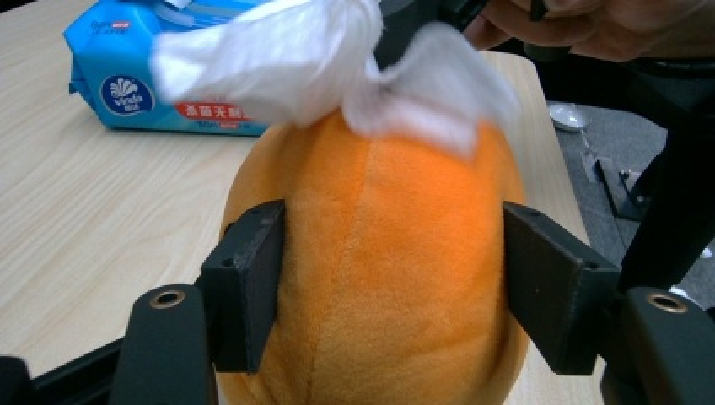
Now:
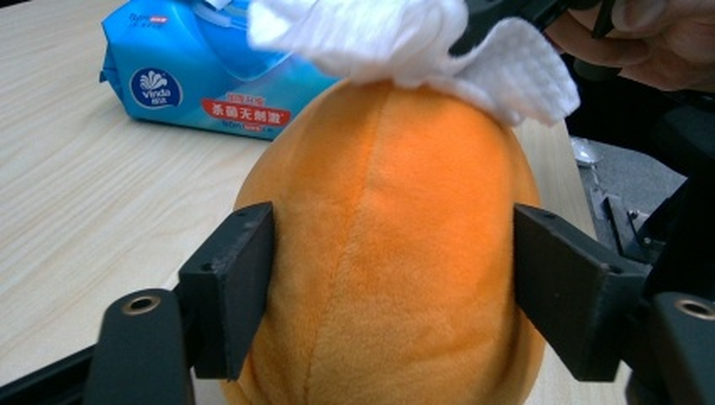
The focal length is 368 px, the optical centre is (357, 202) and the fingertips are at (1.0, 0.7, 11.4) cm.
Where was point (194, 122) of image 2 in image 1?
[170, 125]
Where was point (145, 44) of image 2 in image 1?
[110, 51]
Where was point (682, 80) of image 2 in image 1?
[632, 49]
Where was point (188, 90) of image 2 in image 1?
[159, 94]
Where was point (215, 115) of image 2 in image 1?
[189, 116]
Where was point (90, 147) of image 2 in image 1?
[68, 160]
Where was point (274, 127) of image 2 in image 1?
[249, 123]
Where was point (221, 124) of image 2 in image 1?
[197, 124]
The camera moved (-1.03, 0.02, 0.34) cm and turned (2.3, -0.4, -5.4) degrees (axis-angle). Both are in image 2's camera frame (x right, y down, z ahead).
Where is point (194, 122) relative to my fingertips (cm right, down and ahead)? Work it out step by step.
Match in image 1: (170, 125)
Lens distortion: small
Corrected for the turn = (170, 125) rotated by (-2.3, 0.4, 5.4) degrees = (182, 124)
Parallax in x = 182 - 194 = -12 px
Pixels from centre = 182 - 357 = -175 px
Depth = (focal length * move right - pixels from centre * move ahead) / parallax = (368 * (-1.03) - (-175) * 0.34) / (-12) = (-379.04 - (-59.5)) / (-12) = -319.54 / (-12) = 26.6 cm
Right of the camera = (x - centre x) * depth / focal length = (194 - 357) * 26.6 / 368 = -11.8 cm
Down from the camera = (y - centre y) * depth / focal length = (122 - 202) * 26.6 / 368 = -5.8 cm
From the fingertips = (right, down, depth) - fingertips = (-11.8, -5.8, 26.6) - (1.0, 0.7, 11.4) = (-12.8, -6.5, 15.2) cm
Between the fingers? no
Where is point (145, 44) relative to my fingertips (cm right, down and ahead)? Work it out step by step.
Match in image 1: (110, 51)
Lens distortion: small, but there's too little parallax to triangulate reliably
Depth by eye ≈ 23.2 cm
Right of the camera ≈ -13.5 cm
Down from the camera ≈ -10.1 cm
From the fingertips = (right, down, depth) - fingertips = (-13.5, -10.1, 23.2) - (1.0, 0.7, 11.4) = (-14.5, -10.8, 11.8) cm
Between the fingers? no
